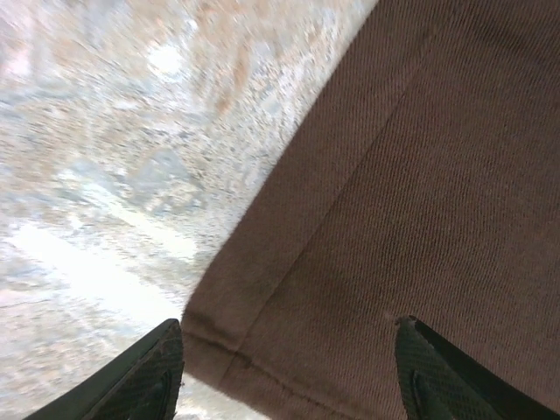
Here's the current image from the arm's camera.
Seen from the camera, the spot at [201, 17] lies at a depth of 12.2 cm.
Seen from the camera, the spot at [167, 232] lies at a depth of 12.8 cm.
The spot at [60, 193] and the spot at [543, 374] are 20.2 cm apart.
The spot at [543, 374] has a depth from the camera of 13.9 cm.
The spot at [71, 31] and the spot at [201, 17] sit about 4.6 cm from each other.
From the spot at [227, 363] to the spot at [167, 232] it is 5.6 cm.
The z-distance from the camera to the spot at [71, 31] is 12.0 cm.
